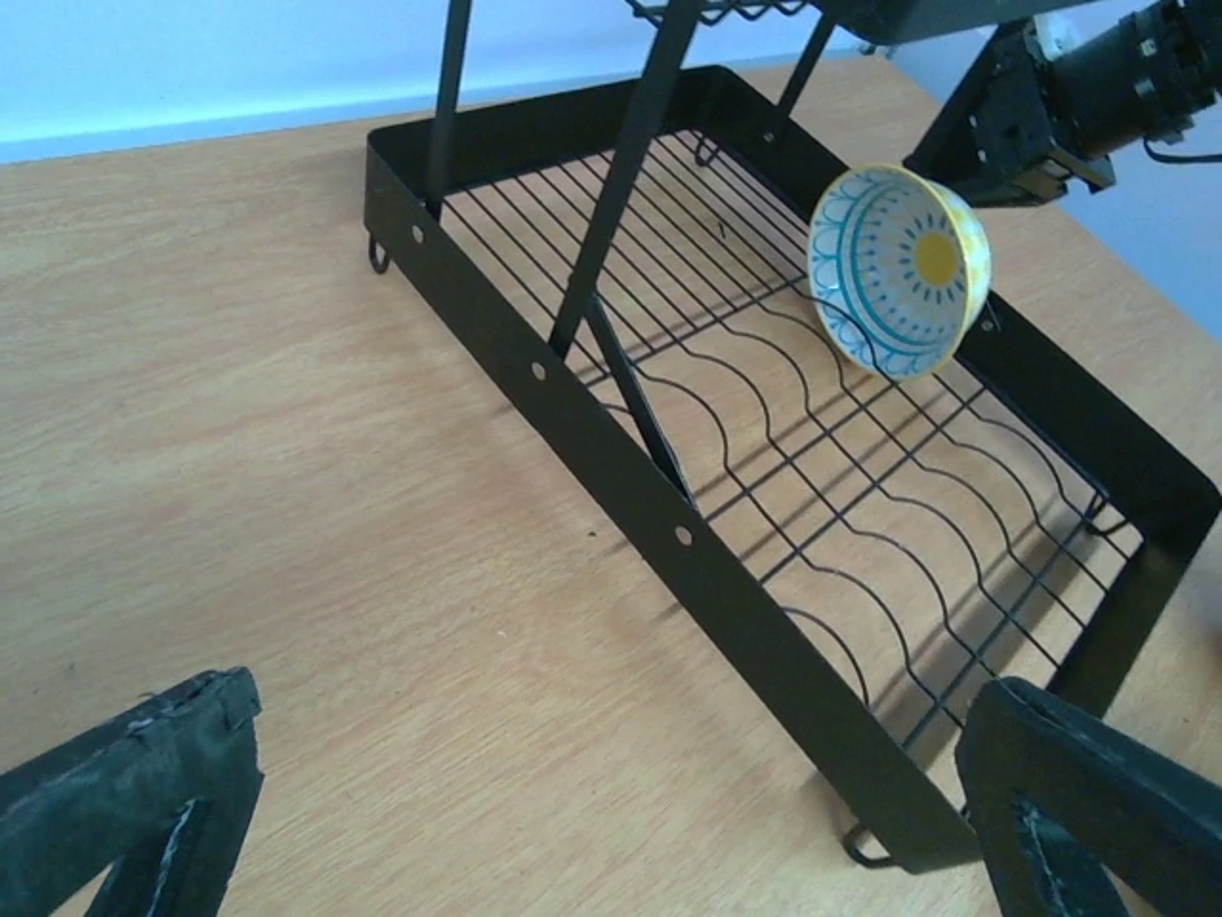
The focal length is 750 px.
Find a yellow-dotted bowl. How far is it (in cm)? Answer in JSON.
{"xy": [902, 266], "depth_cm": 44.3}
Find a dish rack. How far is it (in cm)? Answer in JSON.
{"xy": [881, 545], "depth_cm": 39.8}
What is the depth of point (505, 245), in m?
0.445
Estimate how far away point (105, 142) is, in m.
0.407
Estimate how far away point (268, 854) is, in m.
0.250
